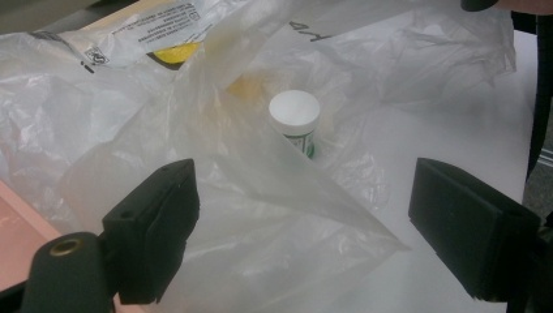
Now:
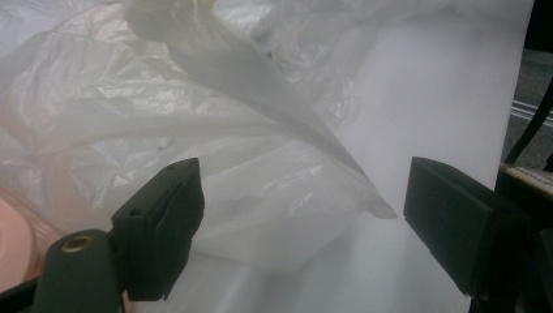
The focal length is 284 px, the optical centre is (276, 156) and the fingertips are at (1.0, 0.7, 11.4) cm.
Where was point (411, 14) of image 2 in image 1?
[433, 102]
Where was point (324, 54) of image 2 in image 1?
[355, 136]
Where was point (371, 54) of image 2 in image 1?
[397, 138]
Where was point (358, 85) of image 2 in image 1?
[388, 171]
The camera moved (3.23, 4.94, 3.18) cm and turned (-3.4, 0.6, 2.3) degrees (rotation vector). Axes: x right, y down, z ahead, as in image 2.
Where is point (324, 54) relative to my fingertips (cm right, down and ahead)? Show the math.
Match in image 1: (355, 136)
Lens distortion: small
With the camera's turn undone = (355, 136) rotated by (3.4, -0.6, -2.3) degrees = (351, 116)
Shift in y = 116 - 54 = 62 px
Pixels from centre = 116 - 156 = -40 px
Depth = (focal length * move down - pixels from centre * move ahead) / shift = (284 * 4.94 - (-40) * 3.18) / 62 = (1402.96 - (-127.2)) / 62 = 1530.16 / 62 = 24.7 cm
Right of the camera = (x - centre x) * depth / focal length = (324 - 276) * 24.7 / 284 = 4.2 cm
Down from the camera = (y - centre y) * depth / focal length = (54 - 156) * 24.7 / 284 = -8.9 cm
From the fingertips = (right, down, depth) - fingertips = (4.2, -8.9, 24.7) - (1.0, 0.7, 11.4) = (3.2, -9.6, 13.3) cm
Between the fingers? no
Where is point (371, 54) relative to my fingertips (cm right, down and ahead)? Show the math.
Match in image 1: (397, 138)
Lens distortion: small
With the camera's turn undone = (397, 138) rotated by (3.4, -0.6, -2.3) degrees = (393, 116)
Shift in y = 116 - 54 = 62 px
Pixels from centre = 116 - 156 = -40 px
Depth = (focal length * move down - pixels from centre * move ahead) / shift = (284 * 4.94 - (-40) * 3.18) / 62 = (1402.96 - (-127.2)) / 62 = 1530.16 / 62 = 24.7 cm
Right of the camera = (x - centre x) * depth / focal length = (371 - 276) * 24.7 / 284 = 8.3 cm
Down from the camera = (y - centre y) * depth / focal length = (54 - 156) * 24.7 / 284 = -8.9 cm
From the fingertips = (right, down, depth) - fingertips = (8.3, -8.9, 24.7) - (1.0, 0.7, 11.4) = (7.3, -9.6, 13.3) cm
Between the fingers? no
